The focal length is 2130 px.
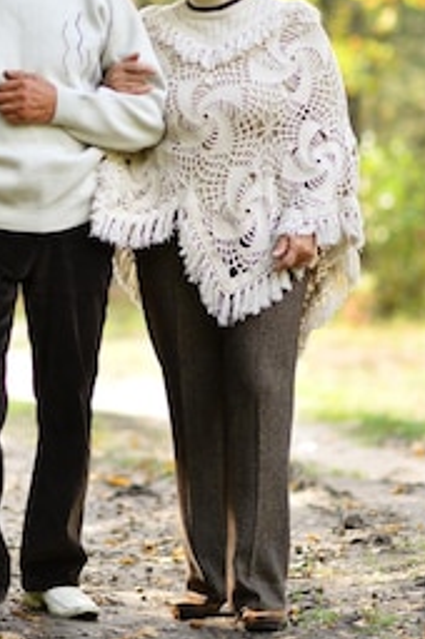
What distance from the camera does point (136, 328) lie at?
2136 cm

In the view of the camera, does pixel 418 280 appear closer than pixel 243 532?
No

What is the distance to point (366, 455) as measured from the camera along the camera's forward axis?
1117 centimetres

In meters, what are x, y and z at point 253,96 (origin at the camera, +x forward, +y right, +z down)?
(6.40, 0.13, -0.67)

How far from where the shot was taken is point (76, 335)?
637 cm

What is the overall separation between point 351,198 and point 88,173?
833 millimetres

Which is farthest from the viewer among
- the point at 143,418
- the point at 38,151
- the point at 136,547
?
the point at 143,418

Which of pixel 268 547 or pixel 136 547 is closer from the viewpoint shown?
pixel 268 547

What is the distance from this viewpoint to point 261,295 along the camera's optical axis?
641cm

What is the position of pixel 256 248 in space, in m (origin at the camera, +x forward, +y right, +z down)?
(6.41, 0.13, -0.21)

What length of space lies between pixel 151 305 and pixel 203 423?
41 centimetres

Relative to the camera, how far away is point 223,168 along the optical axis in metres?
6.47

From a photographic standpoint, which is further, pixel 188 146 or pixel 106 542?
pixel 106 542

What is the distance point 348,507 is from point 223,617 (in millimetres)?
2420

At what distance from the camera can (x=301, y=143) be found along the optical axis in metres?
6.43

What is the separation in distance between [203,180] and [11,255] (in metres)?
0.65

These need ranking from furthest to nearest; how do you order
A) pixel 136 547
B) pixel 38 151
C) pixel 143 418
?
1. pixel 143 418
2. pixel 136 547
3. pixel 38 151

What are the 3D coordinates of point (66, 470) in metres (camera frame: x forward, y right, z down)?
(6.46, -0.44, 0.45)

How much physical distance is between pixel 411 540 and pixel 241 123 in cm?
228

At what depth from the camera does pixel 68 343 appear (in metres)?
6.37

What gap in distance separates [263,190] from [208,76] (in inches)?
15.2

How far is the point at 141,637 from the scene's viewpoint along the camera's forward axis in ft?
20.8

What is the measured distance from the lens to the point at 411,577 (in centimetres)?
734
